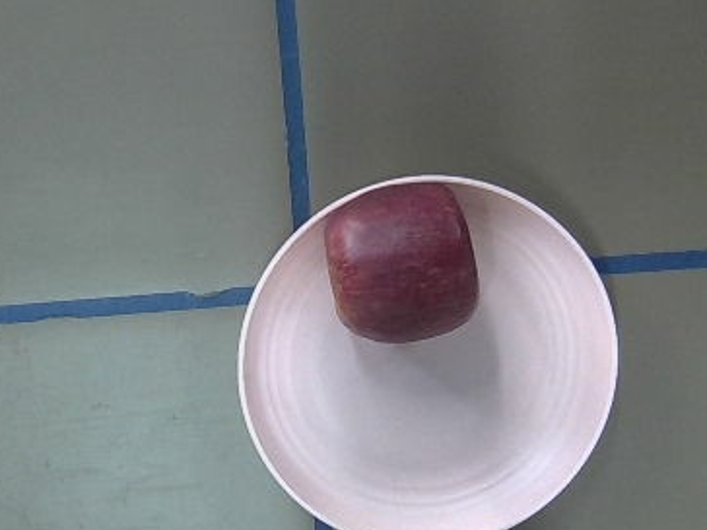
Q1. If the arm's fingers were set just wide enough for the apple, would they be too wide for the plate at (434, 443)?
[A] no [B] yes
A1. A

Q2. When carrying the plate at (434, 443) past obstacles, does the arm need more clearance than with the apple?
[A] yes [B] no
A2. A

